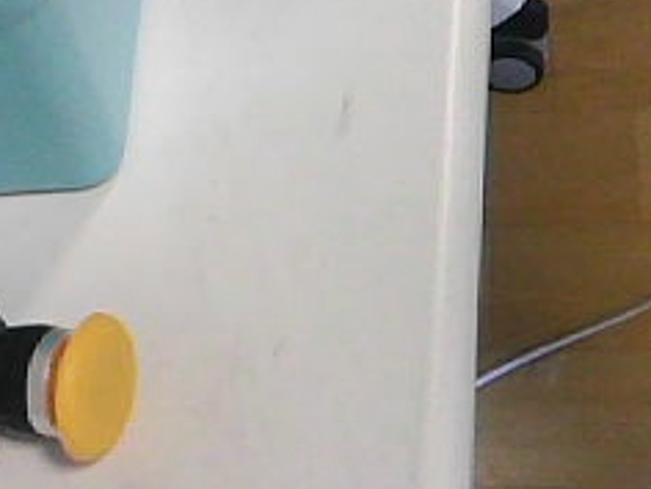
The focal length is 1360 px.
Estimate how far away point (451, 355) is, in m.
0.325
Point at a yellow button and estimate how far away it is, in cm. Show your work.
Pixel: (97, 357)
Endpoints: (93, 316), (93, 459)
Size in pixels = 459 - 316 = 143 px
Actual size ≈ 3.5 cm
Distance = focal length * actual size / size in pixels = 1360 * 3.5 / 143 = 33.3 cm
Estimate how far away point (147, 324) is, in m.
0.348
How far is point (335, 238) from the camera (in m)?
0.345
